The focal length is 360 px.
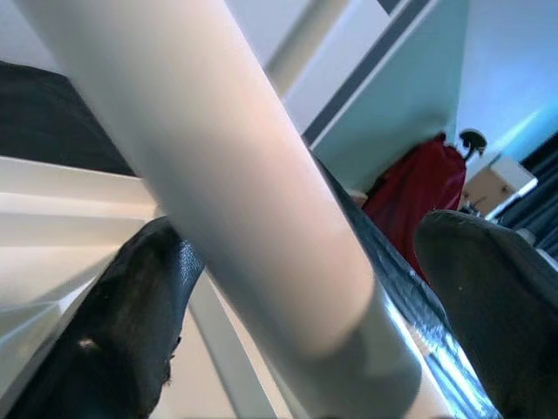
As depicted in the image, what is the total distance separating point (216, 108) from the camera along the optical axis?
0.07 metres

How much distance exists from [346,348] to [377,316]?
1.1 cm

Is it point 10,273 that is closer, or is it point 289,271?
point 289,271

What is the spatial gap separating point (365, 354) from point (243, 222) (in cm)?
4.0

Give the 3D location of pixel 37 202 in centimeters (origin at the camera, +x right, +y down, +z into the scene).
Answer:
(-18.1, -0.5, 25.8)

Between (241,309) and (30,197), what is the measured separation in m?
0.25

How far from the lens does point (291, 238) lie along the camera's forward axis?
0.07 metres

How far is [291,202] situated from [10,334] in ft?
0.64

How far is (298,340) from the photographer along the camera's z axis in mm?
73

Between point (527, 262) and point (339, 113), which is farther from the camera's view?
point (339, 113)

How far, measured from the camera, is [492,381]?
7.2cm

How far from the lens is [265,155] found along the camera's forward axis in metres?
0.07

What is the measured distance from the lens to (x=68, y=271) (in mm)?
231

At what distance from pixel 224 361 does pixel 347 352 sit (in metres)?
0.19

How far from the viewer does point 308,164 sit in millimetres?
78

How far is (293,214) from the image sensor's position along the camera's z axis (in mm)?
72

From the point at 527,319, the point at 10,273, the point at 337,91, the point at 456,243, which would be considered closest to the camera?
the point at 527,319

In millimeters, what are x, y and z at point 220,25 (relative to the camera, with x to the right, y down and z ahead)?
(-12, -36, 69)

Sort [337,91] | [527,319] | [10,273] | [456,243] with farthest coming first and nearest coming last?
[337,91], [10,273], [456,243], [527,319]

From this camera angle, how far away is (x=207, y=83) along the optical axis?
0.07m

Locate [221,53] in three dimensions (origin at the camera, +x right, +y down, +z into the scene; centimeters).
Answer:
(-1.2, -3.0, 6.9)
